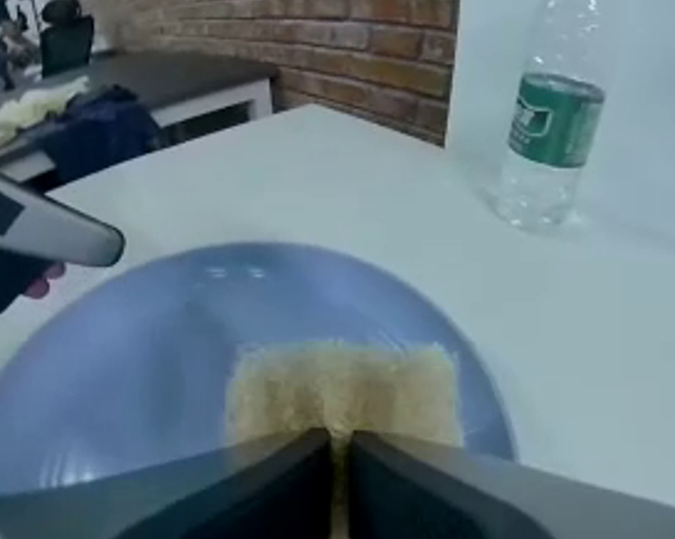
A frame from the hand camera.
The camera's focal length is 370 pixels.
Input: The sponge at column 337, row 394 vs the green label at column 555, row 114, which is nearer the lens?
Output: The sponge
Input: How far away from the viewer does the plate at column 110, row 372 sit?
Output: 19.6 cm
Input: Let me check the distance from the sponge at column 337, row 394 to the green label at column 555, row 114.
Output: 23.1 cm
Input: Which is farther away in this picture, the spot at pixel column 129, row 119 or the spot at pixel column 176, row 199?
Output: The spot at pixel column 129, row 119
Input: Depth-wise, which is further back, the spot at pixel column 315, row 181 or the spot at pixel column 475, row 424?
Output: The spot at pixel column 315, row 181
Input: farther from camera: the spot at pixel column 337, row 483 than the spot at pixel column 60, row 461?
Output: No
